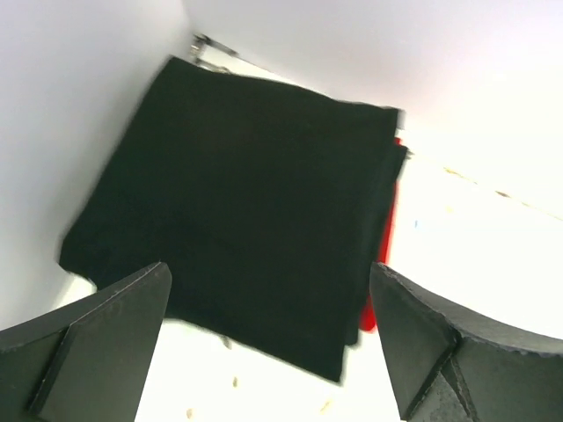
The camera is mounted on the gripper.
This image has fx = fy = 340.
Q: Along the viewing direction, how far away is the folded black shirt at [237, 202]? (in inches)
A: 11.9
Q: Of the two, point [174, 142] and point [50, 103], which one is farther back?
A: point [174, 142]
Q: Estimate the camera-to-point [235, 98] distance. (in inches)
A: 12.8
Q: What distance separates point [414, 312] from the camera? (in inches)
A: 3.9
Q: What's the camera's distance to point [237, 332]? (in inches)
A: 10.9
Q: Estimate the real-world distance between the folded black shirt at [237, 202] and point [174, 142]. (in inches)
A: 3.3
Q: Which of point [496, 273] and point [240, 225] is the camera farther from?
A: point [496, 273]
